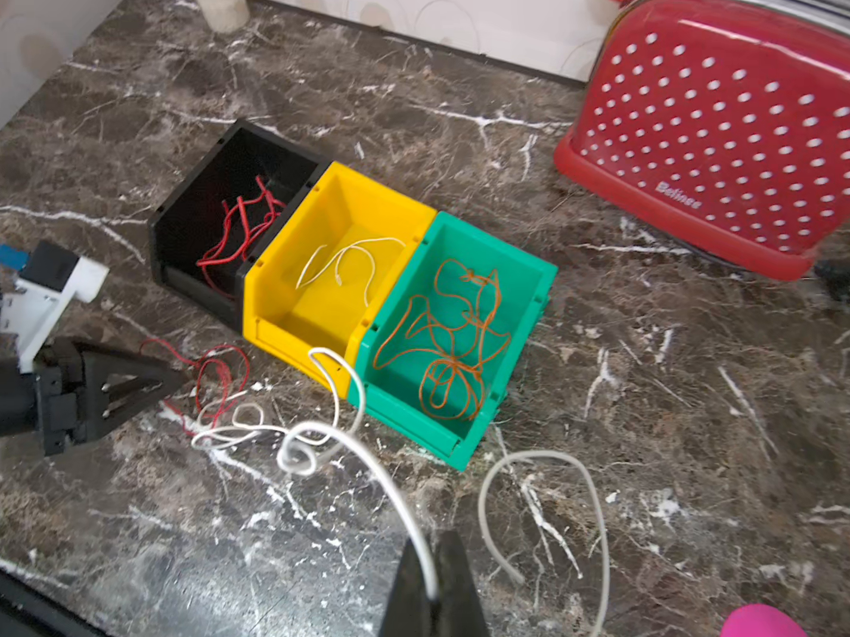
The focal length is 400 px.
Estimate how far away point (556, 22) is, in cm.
52.0
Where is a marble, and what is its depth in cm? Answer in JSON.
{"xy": [726, 396], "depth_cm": 38.6}
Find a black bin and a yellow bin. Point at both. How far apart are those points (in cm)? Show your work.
Black bin: pixel (250, 153), depth ≈ 44.5 cm
Yellow bin: pixel (349, 210), depth ≈ 44.4 cm
Gap across the image ≈ 12.5 cm
Depth gap = 44.5 - 44.4 = 0.1 cm
Straight-line distance = √(gap across the image² + depth gap²) = √(12.5² + 0.1²) = 12.5 cm
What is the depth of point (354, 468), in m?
0.374
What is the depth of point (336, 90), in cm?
54.1
